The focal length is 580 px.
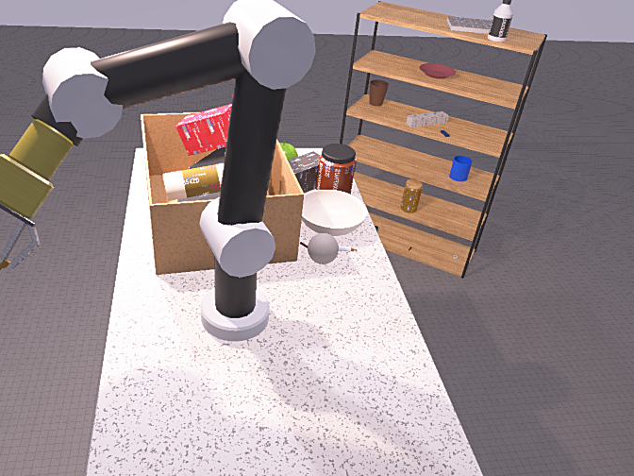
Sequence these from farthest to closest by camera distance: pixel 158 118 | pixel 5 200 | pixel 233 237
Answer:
pixel 158 118 > pixel 233 237 > pixel 5 200

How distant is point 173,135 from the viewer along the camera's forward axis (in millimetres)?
1427

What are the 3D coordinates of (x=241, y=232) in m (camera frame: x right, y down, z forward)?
(-0.119, -0.008, 0.916)

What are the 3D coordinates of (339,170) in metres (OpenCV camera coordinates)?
(0.051, -0.160, 1.387)

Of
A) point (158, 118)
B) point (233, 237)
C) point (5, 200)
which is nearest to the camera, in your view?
point (5, 200)

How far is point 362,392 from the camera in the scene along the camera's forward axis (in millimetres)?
988

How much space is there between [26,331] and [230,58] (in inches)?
74.43

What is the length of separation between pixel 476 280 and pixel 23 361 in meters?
1.996

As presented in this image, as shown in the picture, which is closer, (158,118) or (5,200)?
(5,200)

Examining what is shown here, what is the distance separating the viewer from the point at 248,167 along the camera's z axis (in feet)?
2.868

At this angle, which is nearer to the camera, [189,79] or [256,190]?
[189,79]

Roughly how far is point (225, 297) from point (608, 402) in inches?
73.12

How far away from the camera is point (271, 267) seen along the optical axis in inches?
48.41

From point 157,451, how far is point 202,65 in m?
0.564

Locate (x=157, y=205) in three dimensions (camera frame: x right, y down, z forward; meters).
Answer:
(-0.301, -0.061, 1.077)

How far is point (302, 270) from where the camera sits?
1233 millimetres

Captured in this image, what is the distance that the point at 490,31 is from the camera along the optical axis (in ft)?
7.320

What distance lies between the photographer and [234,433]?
89.5cm

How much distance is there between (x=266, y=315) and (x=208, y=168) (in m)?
0.371

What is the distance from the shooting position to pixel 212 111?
4.277 ft

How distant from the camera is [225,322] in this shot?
103.7 cm

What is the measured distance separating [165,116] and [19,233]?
0.652 meters
